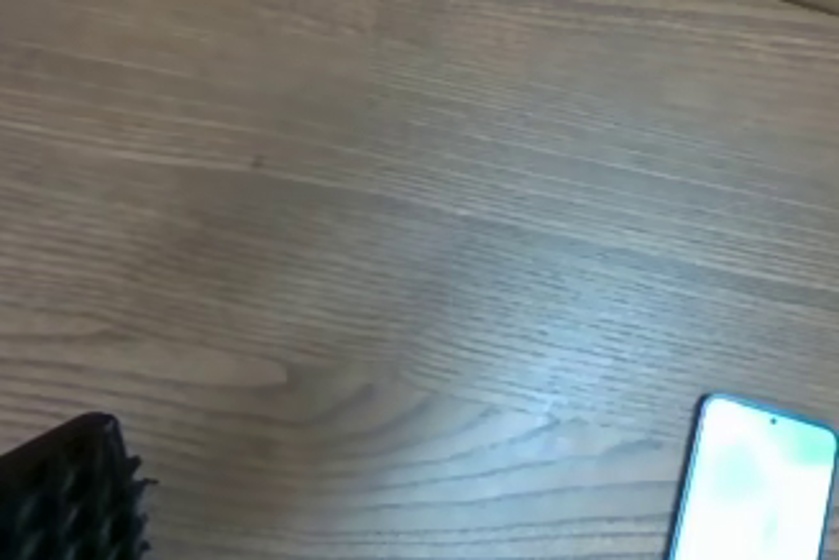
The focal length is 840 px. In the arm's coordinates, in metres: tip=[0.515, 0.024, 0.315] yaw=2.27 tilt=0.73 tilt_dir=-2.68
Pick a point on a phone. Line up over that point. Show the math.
Phone: pixel (750, 525)
Going straight down, the gripper lands at: (394, 398)
Error right in the image ≈ 0.174 m
Error up in the image ≈ -0.060 m
Image right, in the arm's axes = (cos(yaw), sin(yaw)) = (cos(2.27), sin(2.27)) = (-0.644, 0.765)
Image up, in the arm's axes = (-sin(yaw), cos(yaw)) = (-0.765, -0.644)
Move = error right × image right + error up × image up = 0.174 × (-0.644, 0.765) + (-0.060) × (-0.765, -0.644) = (-0.066, 0.172) m
New position = tip + move = (0.515, 0.024) + (-0.066, 0.172) = (0.449, 0.196) m
Distance to move = √((-0.066)² + 0.172²) = 0.184 m
Lined up before moving (within 0.02 m)? 0.184 ≥ 0.02, so no
